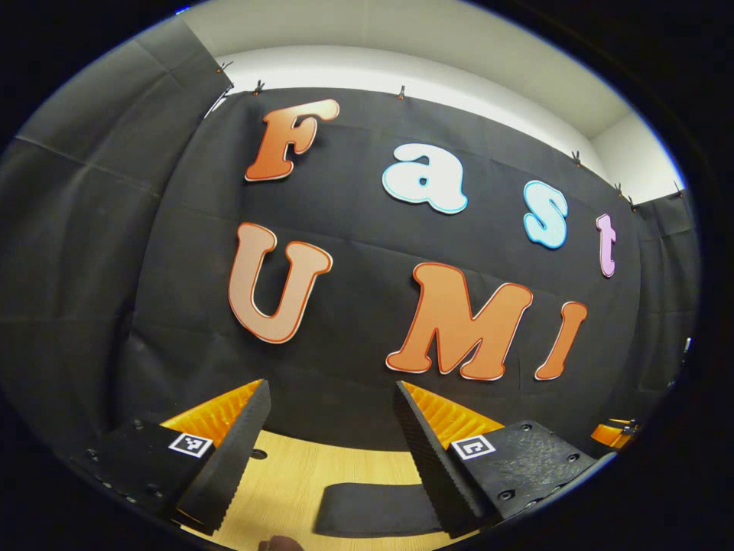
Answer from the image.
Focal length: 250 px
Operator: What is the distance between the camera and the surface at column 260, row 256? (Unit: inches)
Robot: 24.0 inches.
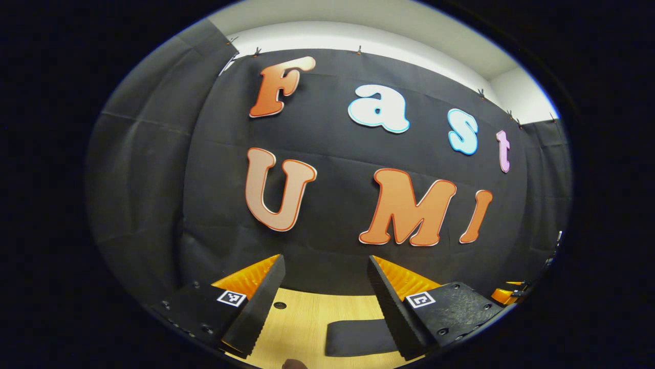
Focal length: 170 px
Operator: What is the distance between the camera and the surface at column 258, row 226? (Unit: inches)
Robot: 24.0 inches.
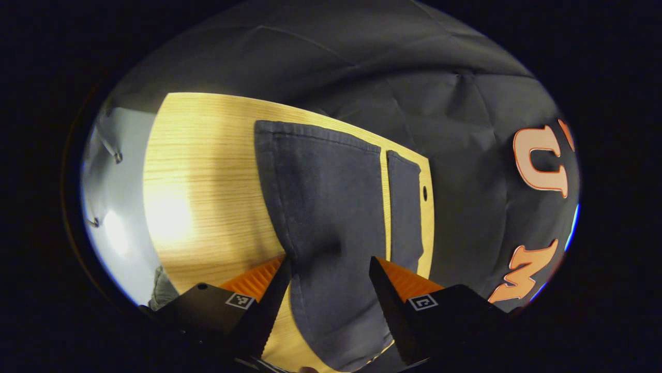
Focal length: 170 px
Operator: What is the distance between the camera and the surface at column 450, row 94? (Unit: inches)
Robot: 17.6 inches.
